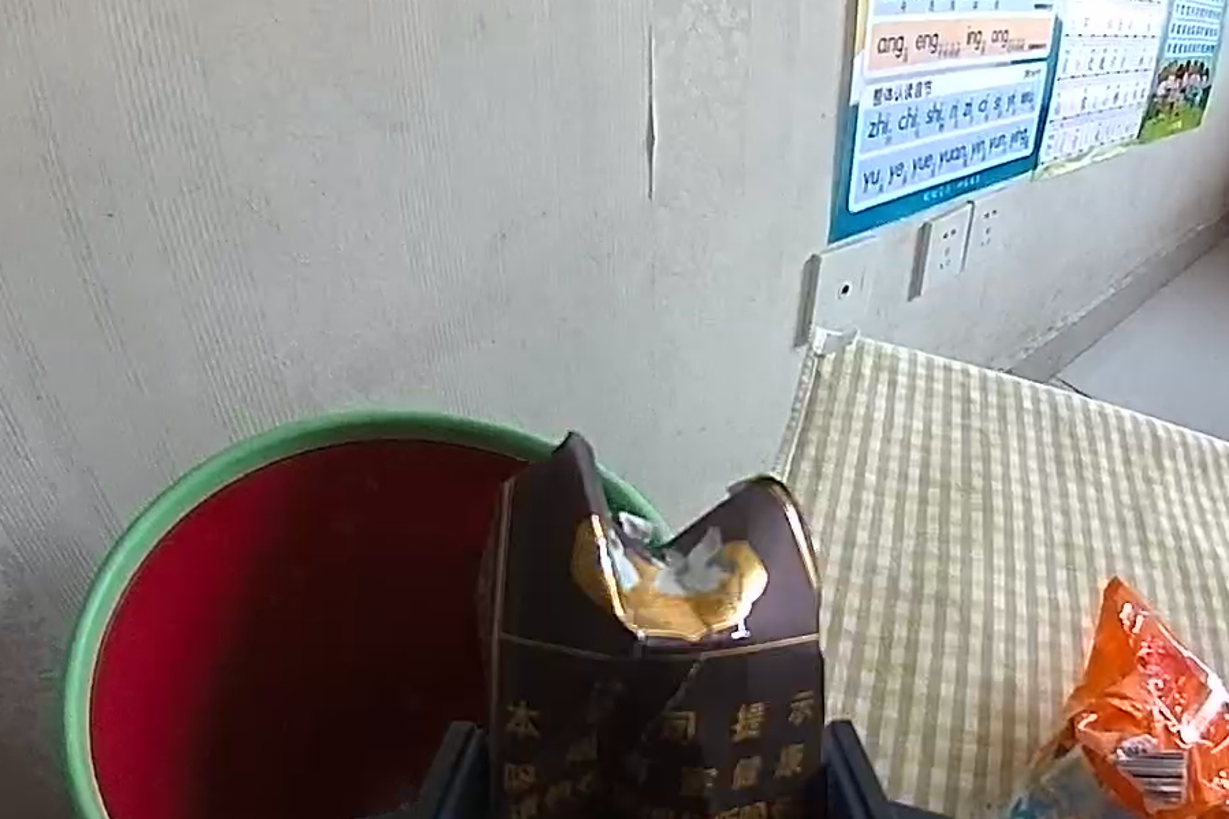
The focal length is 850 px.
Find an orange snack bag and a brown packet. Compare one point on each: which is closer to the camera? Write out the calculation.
Orange snack bag: at (1150, 749), depth ≈ 20.1 cm
Brown packet: at (656, 713), depth ≈ 9.2 cm
Comparison: 9.2 < 20.1
Closer: brown packet
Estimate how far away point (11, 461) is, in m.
0.32
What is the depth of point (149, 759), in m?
0.30
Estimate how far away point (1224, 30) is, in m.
1.09
